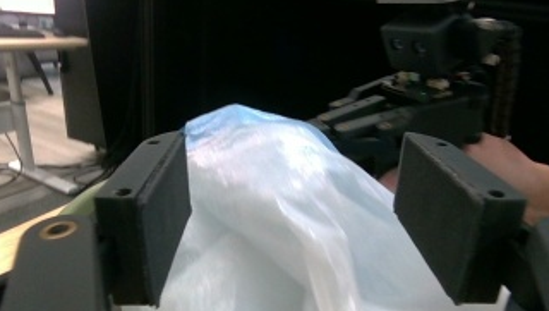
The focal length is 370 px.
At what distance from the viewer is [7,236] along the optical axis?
50.9 centimetres

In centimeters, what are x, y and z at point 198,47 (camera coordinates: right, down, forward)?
(-33.0, -46.6, 162.4)

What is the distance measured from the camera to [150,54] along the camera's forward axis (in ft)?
5.079

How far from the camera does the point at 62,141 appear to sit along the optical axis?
2399 mm

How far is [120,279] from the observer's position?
81 mm

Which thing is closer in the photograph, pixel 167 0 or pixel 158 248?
pixel 158 248

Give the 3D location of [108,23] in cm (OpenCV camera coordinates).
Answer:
(-70.1, -55.8, 158.7)

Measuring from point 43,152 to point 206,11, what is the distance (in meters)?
1.438

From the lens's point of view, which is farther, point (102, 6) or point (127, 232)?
point (102, 6)

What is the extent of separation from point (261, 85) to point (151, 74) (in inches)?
18.92

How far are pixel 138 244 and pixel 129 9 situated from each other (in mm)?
1741

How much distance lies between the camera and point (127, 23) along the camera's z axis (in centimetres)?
161.9

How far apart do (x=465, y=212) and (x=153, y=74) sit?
5.375 feet

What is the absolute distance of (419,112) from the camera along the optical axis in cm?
21.5

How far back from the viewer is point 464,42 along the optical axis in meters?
0.216

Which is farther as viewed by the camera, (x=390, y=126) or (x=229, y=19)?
(x=229, y=19)

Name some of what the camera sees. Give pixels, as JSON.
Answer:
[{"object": "bag", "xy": [278, 248]}]

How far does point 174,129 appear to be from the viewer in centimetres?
175.5
